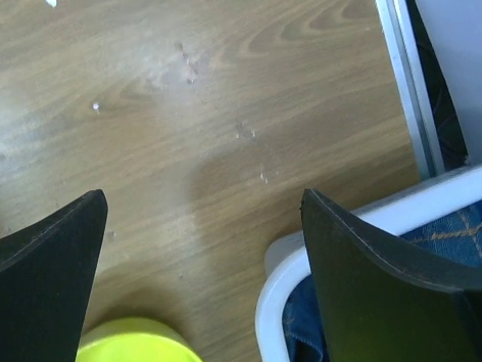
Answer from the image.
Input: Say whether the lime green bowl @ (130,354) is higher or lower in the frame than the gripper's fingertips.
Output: lower
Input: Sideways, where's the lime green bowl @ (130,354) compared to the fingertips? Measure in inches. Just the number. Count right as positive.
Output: -2.3
